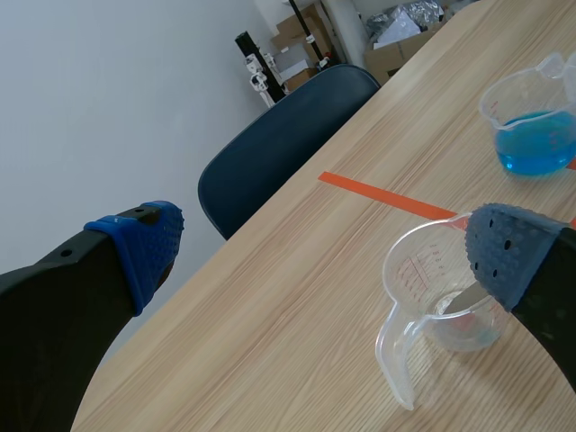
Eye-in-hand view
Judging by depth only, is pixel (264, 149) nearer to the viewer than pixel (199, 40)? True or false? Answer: True
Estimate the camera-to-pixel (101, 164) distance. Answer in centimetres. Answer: 106.4
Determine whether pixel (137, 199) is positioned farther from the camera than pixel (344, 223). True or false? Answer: True
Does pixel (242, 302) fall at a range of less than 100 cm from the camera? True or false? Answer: True
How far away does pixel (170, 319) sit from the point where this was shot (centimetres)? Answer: 55.0
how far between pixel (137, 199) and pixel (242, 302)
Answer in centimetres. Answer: 80.0
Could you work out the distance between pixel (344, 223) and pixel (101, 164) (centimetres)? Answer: 88.1
